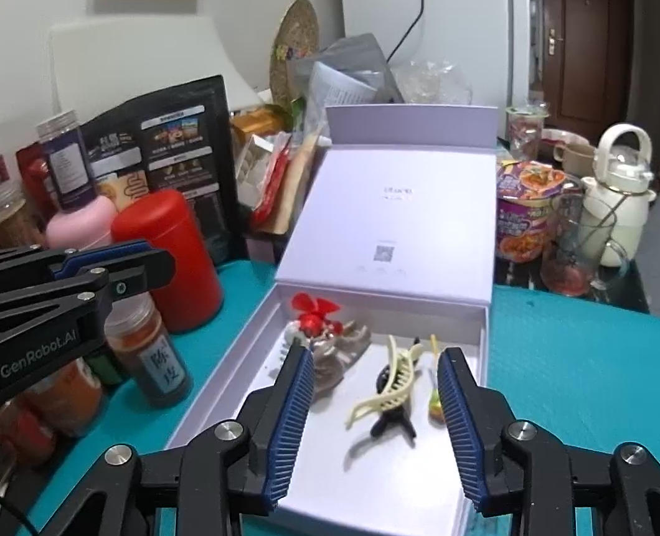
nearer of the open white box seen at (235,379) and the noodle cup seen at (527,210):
open white box
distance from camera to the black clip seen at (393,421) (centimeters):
31
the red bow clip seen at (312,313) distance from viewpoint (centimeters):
34
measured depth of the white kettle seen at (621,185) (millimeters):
369
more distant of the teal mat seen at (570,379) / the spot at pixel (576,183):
spot at pixel (576,183)
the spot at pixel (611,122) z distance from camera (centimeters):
276
